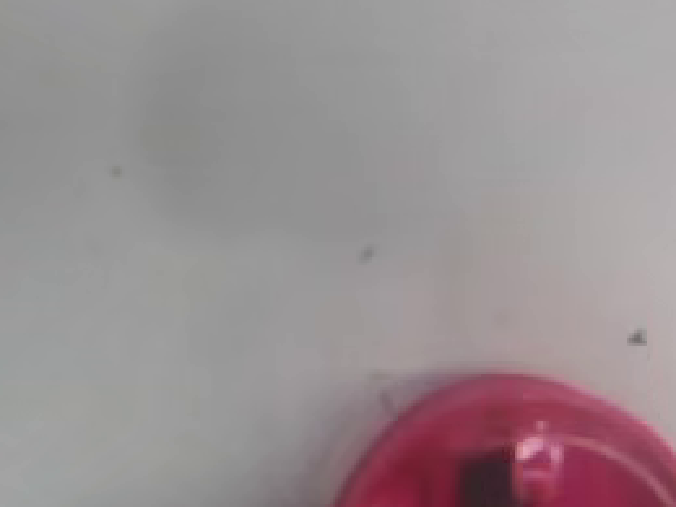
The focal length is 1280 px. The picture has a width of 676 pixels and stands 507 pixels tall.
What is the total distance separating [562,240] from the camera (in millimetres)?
122

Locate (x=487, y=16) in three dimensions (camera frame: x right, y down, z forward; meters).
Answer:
(0.014, -0.022, 0.122)

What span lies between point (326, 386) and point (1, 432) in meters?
0.030

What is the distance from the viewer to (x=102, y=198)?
0.121m

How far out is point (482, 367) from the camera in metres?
0.122

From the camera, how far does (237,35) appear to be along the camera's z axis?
0.121 meters

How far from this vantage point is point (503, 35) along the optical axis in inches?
4.81

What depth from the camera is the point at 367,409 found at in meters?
0.121

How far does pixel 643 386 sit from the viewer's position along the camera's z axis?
0.122m

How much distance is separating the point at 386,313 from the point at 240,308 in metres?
0.014

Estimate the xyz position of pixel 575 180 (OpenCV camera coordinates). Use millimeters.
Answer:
(23, -7, 122)

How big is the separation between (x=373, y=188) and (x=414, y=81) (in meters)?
0.011

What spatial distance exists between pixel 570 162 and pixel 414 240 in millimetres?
17

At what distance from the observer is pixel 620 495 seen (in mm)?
113

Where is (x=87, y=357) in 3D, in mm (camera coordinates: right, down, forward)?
(-23, 10, 121)

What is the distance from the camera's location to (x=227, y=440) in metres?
0.121
